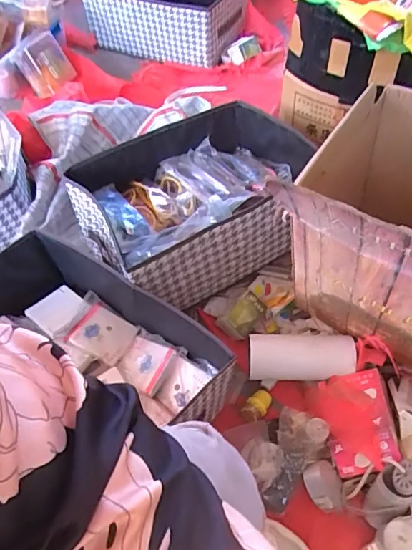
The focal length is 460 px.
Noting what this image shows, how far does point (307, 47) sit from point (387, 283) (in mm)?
554

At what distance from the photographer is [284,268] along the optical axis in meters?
0.931

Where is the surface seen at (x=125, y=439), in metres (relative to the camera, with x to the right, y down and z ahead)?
(-0.041, 0.084, 0.237)

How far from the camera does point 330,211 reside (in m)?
0.453

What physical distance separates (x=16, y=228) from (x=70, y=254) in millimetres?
232

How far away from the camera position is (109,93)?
4.576ft

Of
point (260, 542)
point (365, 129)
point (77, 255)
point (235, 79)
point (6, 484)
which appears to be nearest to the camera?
point (6, 484)

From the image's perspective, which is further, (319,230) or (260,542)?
(319,230)

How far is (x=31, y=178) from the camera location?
0.993 metres

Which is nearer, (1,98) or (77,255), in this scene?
(77,255)

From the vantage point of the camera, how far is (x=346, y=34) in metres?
0.801

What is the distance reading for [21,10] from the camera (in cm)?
139.2

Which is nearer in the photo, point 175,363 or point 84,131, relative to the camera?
point 175,363

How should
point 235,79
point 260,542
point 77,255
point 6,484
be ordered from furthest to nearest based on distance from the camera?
point 235,79 → point 77,255 → point 260,542 → point 6,484

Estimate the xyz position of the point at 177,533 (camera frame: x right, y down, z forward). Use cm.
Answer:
(-1.4, 12.6, 22.4)

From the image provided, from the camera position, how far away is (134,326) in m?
0.837

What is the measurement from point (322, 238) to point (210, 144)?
538 millimetres

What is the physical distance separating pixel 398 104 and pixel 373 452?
500 mm

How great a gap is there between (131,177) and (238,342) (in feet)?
1.333

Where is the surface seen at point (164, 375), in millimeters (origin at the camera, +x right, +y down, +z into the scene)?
(-69, 170, 783)

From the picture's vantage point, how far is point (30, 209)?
0.950 m

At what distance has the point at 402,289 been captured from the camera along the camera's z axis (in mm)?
519

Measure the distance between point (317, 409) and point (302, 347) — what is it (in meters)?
0.109
